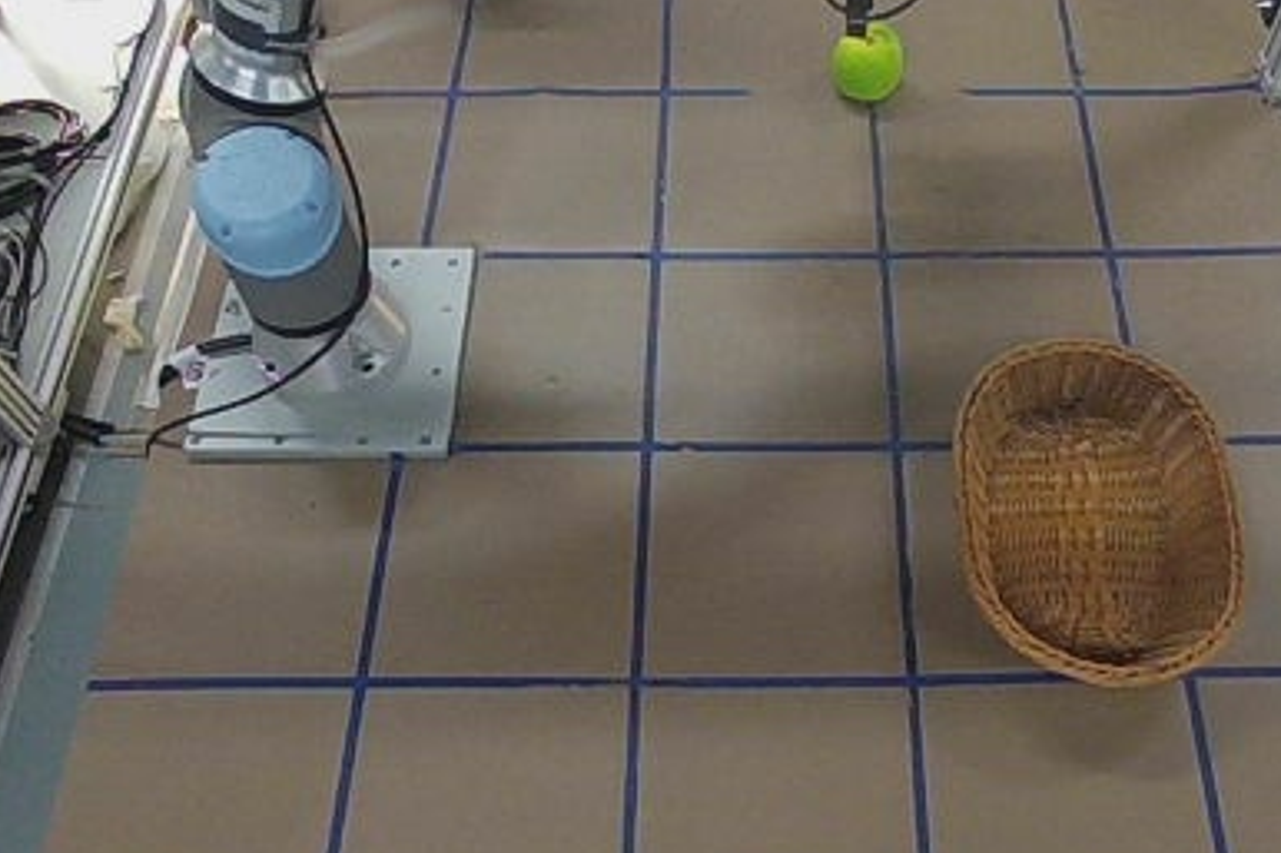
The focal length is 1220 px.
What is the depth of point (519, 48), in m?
1.458
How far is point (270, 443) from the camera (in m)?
1.176
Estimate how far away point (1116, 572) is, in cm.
109.2
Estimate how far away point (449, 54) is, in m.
1.456
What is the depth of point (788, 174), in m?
1.359
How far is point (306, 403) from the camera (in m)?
1.183
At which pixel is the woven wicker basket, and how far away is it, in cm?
(1100, 502), 112.7 cm
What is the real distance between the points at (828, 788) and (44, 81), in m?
2.277
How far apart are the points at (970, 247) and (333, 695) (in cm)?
77.7
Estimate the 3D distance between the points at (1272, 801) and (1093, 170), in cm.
70.9
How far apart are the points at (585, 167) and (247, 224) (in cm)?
43.9
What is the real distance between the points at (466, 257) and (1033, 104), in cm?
66.6
